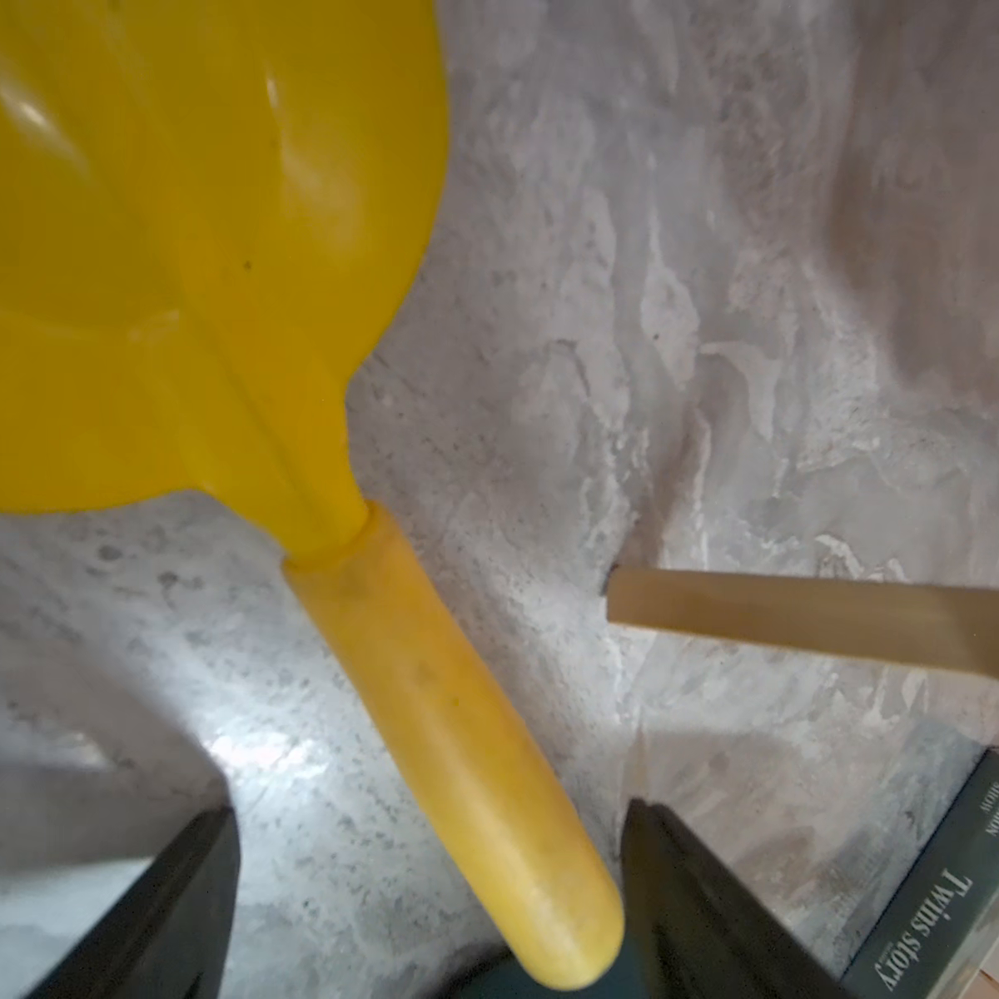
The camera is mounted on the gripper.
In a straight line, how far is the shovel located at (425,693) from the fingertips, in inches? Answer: 1.1 in.
